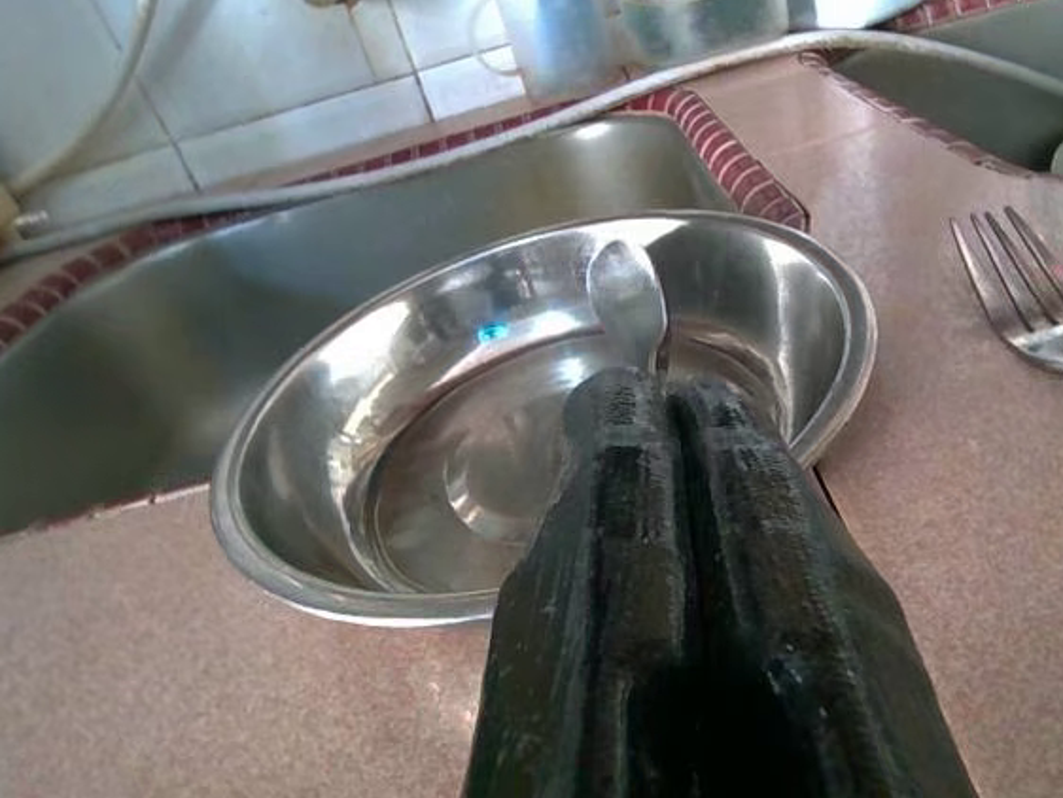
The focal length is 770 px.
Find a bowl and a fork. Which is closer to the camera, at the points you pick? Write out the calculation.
Bowl: pixel (388, 473), depth: about 21.1 cm
Fork: pixel (1041, 309), depth: about 18.4 cm
Comparison: 18.4 < 21.1
Closer: fork
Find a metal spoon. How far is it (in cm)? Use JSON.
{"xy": [625, 284], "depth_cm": 19.2}
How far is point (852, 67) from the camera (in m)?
0.472
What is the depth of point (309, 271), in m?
0.529
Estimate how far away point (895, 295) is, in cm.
21.0
